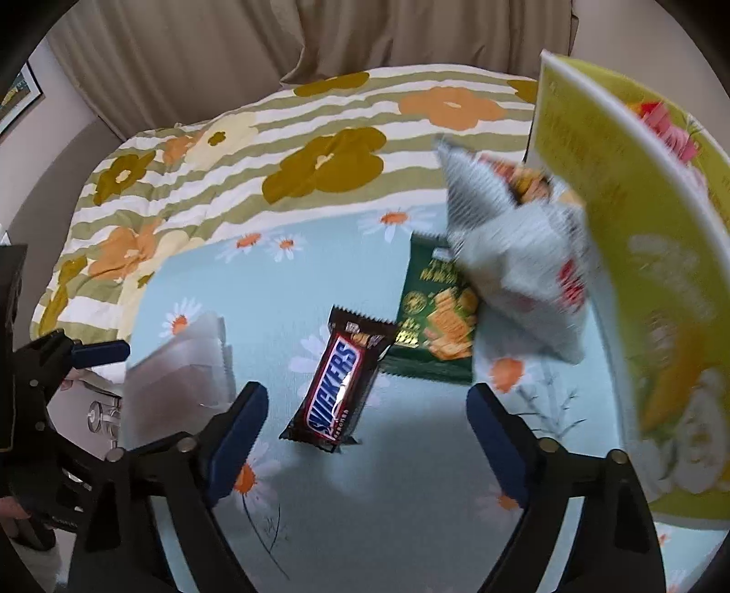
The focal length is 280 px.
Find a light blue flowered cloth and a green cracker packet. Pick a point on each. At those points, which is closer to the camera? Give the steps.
Light blue flowered cloth: at (404, 511), depth ≈ 12.3 cm
Green cracker packet: at (437, 314), depth ≈ 15.9 cm
Depths: 12.3 < 15.9
Closer: light blue flowered cloth
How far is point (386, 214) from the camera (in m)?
0.226
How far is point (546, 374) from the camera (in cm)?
13.9
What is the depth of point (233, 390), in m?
0.165
